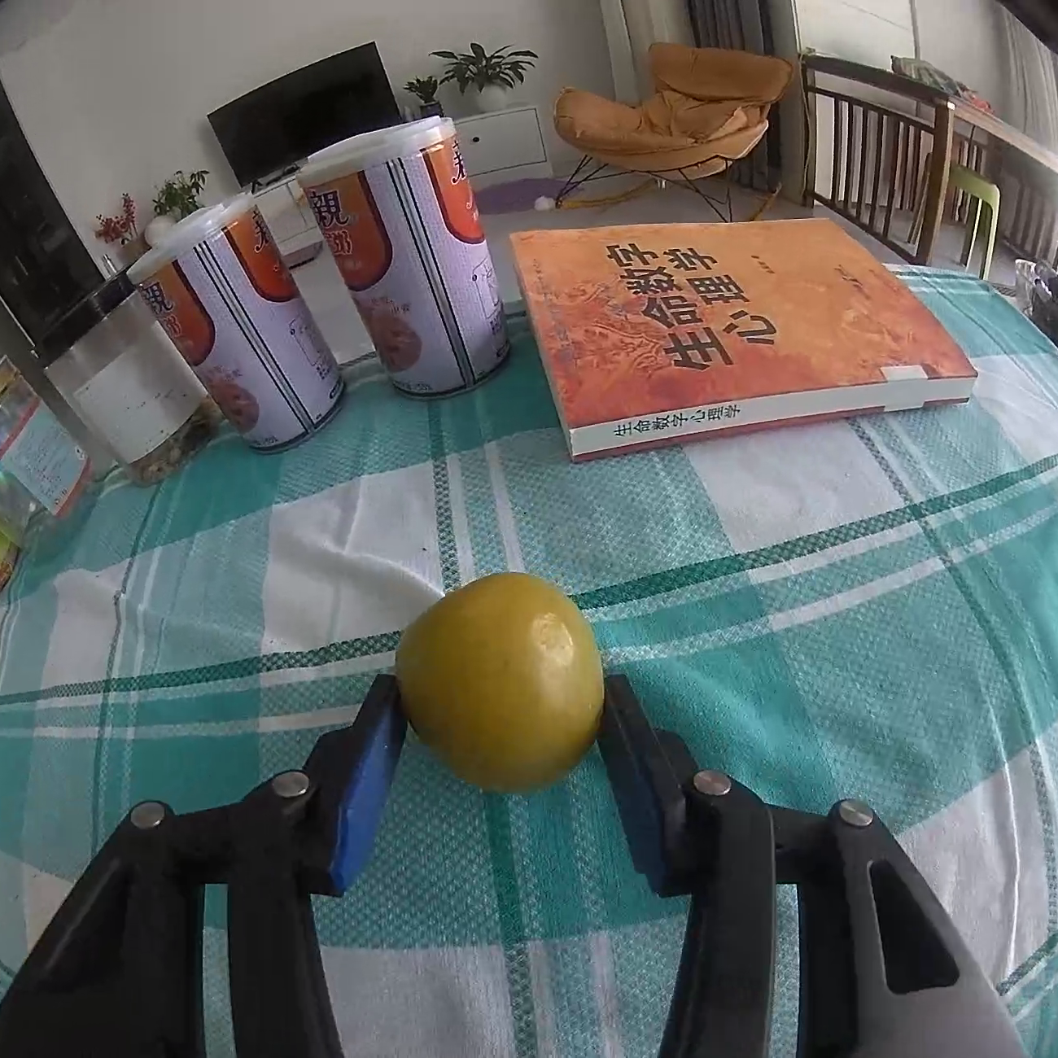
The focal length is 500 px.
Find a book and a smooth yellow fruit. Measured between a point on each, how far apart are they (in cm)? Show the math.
Book: at (669, 332), depth ≈ 17.5 cm
Smooth yellow fruit: at (497, 670), depth ≈ 9.8 cm
Gap in the image plane ≈ 13.0 cm
Depth gap = 17.5 - 9.8 = 7.7 cm
Total distance = √(gap in the image plane² + depth gap²) = √(13.0² + 7.7²) = 15.1 cm
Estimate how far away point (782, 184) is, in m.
1.321
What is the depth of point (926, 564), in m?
0.125
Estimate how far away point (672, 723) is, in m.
0.123
